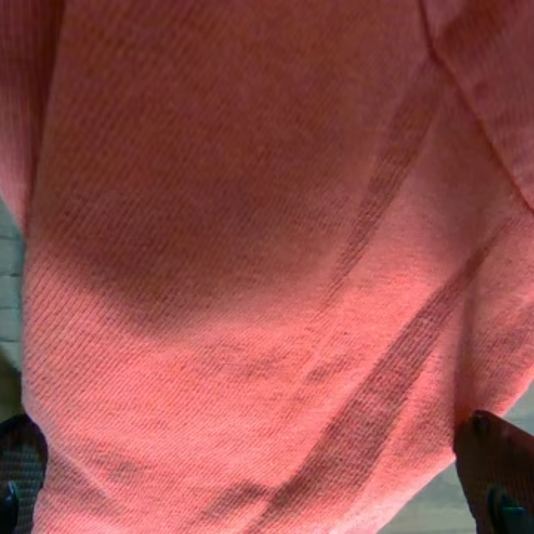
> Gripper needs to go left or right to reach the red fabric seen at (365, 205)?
right
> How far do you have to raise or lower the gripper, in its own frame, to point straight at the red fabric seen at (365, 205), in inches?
up: 1.8in
